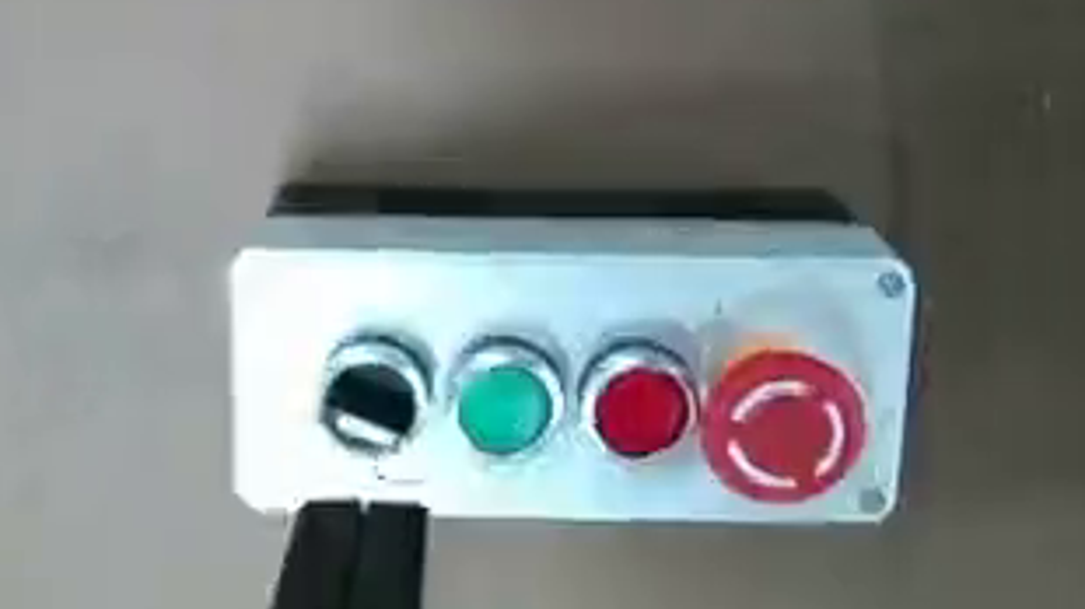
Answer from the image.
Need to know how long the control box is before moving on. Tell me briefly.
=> Roughly 170 mm.
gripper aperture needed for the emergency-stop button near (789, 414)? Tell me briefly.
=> Just about 39 mm.
